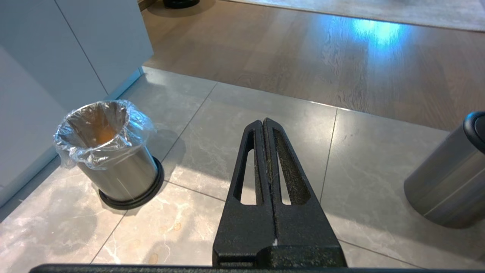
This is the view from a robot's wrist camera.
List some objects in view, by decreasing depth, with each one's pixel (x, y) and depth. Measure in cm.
white cabinet: [112, 35]; 95.1 cm
black round base: [141, 200]; 79.9 cm
white cabinet: [45, 74]; 77.6 cm
metal trash can: [107, 140]; 77.4 cm
clear plastic bag: [98, 135]; 76.0 cm
metal trash can: [448, 189]; 65.9 cm

